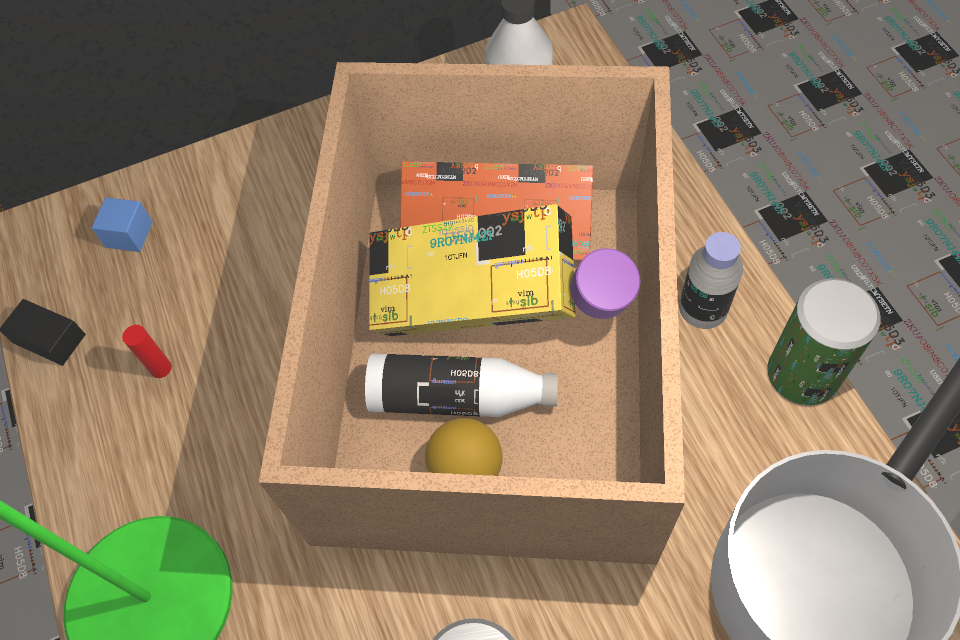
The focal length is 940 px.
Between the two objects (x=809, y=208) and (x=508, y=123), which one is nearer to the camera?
(x=508, y=123)

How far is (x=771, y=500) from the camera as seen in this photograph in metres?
0.81

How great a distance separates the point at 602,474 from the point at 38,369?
553 millimetres

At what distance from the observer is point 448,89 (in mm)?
863

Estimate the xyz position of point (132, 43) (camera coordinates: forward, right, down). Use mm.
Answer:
(1048, -387, -308)

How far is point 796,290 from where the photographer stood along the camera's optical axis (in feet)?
5.53

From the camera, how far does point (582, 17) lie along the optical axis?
3.621 feet

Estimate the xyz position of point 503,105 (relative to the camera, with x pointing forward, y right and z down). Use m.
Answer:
(0.877, 0.022, -0.200)

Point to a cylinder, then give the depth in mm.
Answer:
[147,351], 862 mm

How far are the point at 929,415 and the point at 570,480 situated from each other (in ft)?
0.99

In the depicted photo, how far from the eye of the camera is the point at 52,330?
90.2 centimetres

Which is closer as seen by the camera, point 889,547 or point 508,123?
point 889,547

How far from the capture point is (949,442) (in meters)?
1.54

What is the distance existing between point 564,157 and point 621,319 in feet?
0.57

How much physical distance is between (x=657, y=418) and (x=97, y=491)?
508 millimetres

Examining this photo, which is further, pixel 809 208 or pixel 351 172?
pixel 809 208

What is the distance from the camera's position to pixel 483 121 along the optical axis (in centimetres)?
89.9

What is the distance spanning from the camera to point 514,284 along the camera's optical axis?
0.82 m
